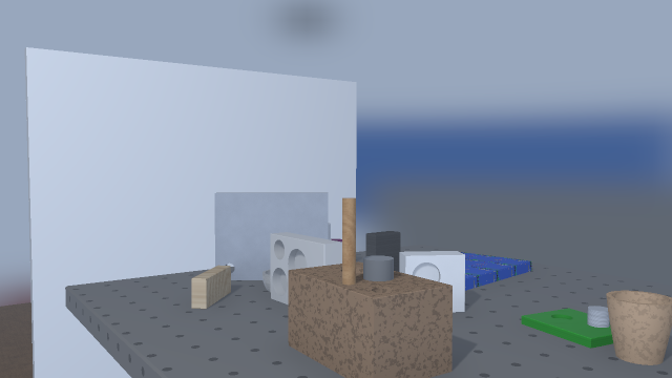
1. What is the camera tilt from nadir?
roughly 87°
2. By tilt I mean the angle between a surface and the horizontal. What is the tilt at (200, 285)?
roughly 89°
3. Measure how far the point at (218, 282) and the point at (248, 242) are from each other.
roughly 0.12 m
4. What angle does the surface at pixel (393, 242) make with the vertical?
roughly 0°
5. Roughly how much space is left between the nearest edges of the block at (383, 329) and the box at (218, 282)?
roughly 0.16 m
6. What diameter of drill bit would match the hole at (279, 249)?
roughly 0.02 m
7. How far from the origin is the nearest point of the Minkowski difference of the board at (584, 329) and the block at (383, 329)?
roughly 0.14 m
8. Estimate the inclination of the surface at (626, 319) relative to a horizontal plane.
roughly 81°
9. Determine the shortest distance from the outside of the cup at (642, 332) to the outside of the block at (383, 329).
roughly 0.14 m
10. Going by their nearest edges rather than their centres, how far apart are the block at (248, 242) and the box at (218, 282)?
roughly 0.07 m
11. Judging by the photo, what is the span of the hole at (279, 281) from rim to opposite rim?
roughly 0.03 m
